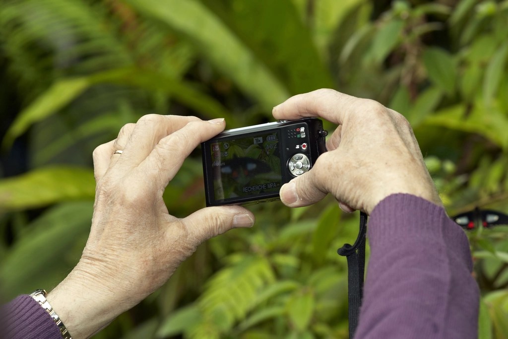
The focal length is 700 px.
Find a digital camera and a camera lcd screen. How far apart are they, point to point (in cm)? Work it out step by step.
Digital camera: pixel (259, 160), depth ~ 55.5 cm
Camera lcd screen: pixel (246, 166), depth ~ 55.8 cm
Offset across the image ~ 1.1 cm
Depth offset = 55.8 - 55.5 = 0.3 cm
Straight-line distance = sqrt(offset across the image**2 + depth offset**2) = sqrt(1.1**2 + 0.3**2) = 1.1 cm
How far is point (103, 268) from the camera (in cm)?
51.7
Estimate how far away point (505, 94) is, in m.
0.798
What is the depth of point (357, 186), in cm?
46.5
